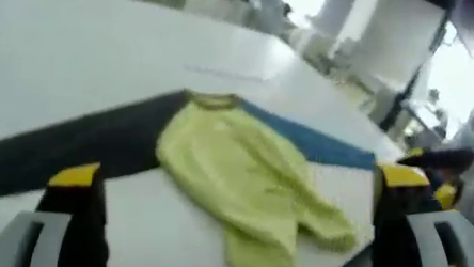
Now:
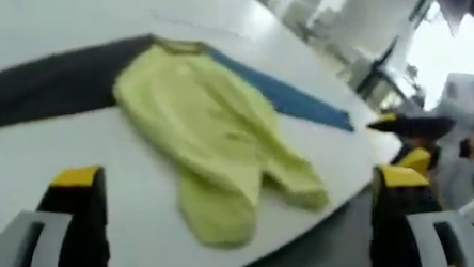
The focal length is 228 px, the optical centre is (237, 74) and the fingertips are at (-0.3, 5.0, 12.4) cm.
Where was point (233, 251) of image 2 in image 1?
out of view
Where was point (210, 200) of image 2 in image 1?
[251, 251]
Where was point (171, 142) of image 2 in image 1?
[216, 202]
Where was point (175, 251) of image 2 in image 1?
out of view
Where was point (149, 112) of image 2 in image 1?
[193, 173]
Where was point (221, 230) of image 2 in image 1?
out of view
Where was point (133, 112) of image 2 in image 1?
[178, 174]
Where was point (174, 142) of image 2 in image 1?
[219, 202]
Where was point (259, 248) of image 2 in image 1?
out of view
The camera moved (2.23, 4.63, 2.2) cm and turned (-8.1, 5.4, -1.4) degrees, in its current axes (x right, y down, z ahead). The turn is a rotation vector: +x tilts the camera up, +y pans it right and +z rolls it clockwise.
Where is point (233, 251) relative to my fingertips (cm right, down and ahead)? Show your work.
Match in image 1: out of view, so can't triangulate
Depth ≈ 19.1 cm
Right of the camera ≈ -0.5 cm
Down from the camera ≈ 19.1 cm
From the fingertips = (right, down, depth) - fingertips = (-0.5, 19.1, 19.1) - (-0.3, 5.0, 12.4) = (-0.2, 14.1, 6.7) cm
Would closing now pinch that exact spot? no
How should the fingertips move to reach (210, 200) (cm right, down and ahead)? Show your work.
Match in image 1: (251, 251)
Lens distortion: too large to triangulate
Depth ≈ 22.7 cm
Right of the camera ≈ -3.0 cm
Down from the camera ≈ 14.1 cm
From the fingertips = (right, down, depth) - fingertips = (-3.0, 14.1, 22.7) - (-0.3, 5.0, 12.4) = (-2.7, 9.1, 10.3) cm
Would closing now pinch that exact spot? no
